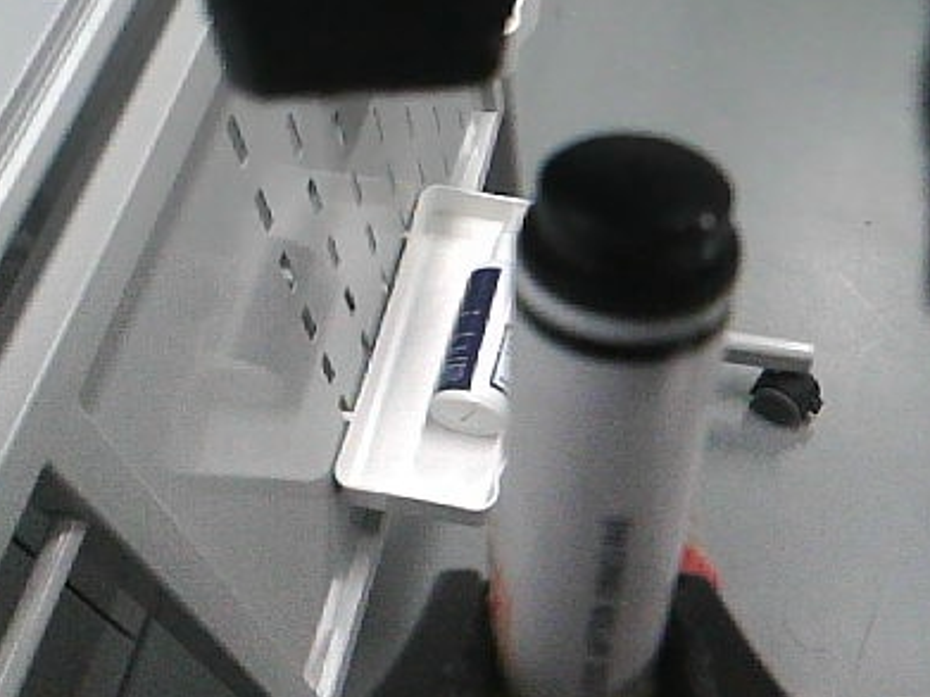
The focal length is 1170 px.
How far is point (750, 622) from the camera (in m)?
1.10
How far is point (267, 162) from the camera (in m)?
0.46
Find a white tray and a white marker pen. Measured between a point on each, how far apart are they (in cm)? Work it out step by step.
White tray: at (403, 462), depth ≈ 62.5 cm
White marker pen: at (626, 243), depth ≈ 7.1 cm
Difference in the image plane ≈ 12.3 cm
Depth difference = 62.5 − 7.1 = 55.4 cm
Straight-line distance = √(difference in the image plane² + depth difference²) = √(12.3² + 55.4²) = 56.7 cm
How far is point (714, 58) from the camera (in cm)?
145.4
